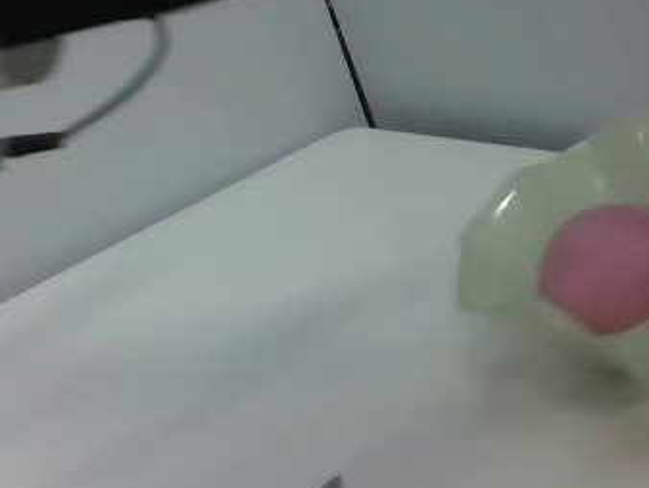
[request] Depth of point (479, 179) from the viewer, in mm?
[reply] 752 millimeters from the camera.
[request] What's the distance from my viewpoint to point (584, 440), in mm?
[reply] Maybe 454 millimeters.
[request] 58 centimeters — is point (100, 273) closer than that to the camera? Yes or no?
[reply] no
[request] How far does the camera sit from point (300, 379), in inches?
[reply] I'd estimate 22.8 inches.
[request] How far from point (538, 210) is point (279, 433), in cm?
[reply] I'd say 16.2 centimeters.
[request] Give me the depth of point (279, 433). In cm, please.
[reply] About 53.8 centimeters.
